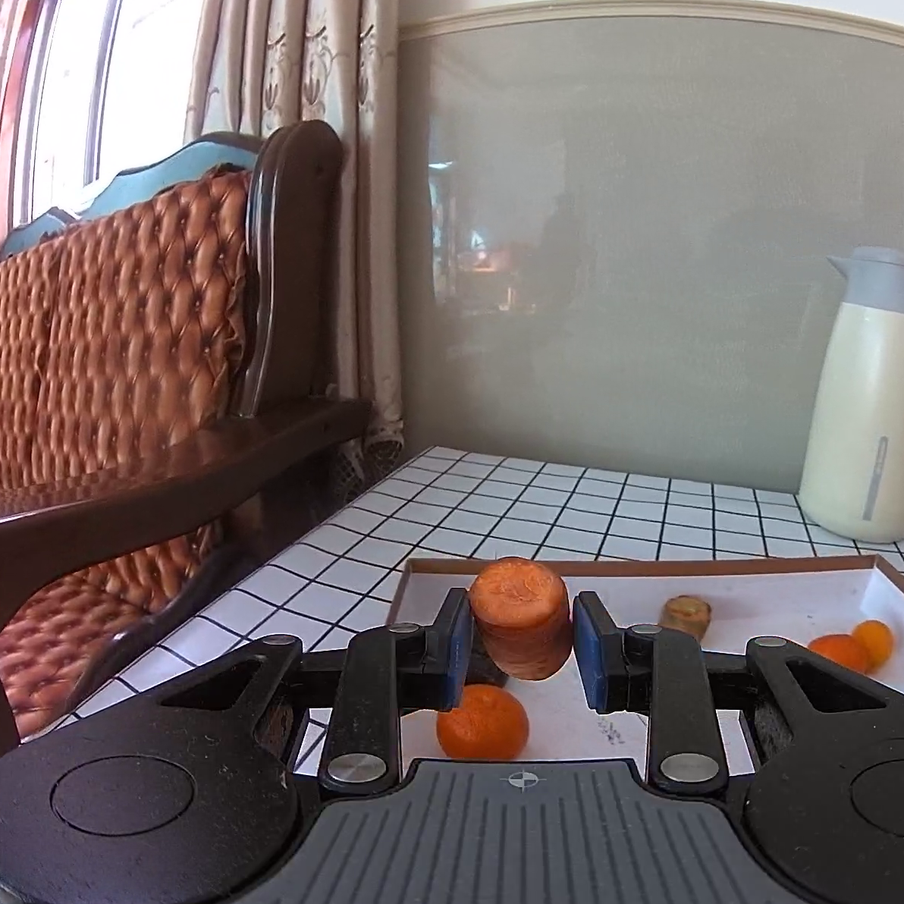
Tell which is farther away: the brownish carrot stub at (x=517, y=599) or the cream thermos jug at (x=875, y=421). The cream thermos jug lies farther out.
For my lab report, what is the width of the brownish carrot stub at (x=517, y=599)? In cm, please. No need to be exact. 2 cm or so.
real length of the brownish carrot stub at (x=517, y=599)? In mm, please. Estimated 33 mm.
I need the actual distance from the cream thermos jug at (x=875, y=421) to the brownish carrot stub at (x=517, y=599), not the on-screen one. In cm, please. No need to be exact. Somewhere around 44 cm.
